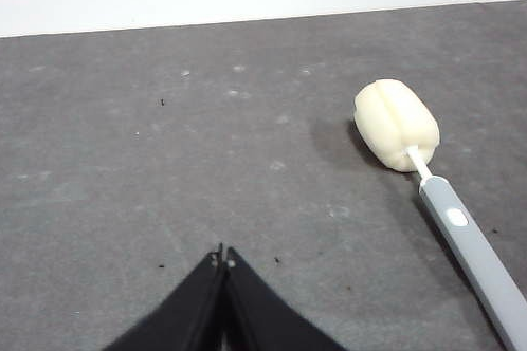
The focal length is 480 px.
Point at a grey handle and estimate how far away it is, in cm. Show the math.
Location: (526, 339)
Edge pixels: (475, 292), (508, 273)
Span in the image = √((508 - 475)² + (292 - 273)²) = 38 px
Physical span ≈ 2.0 cm
Distance = focal length × physical span / span in the image = 480 × 2.0 / 38 = 25.3 cm
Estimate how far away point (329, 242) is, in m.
0.314
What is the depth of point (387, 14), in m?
0.734
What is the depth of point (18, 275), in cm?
30.1
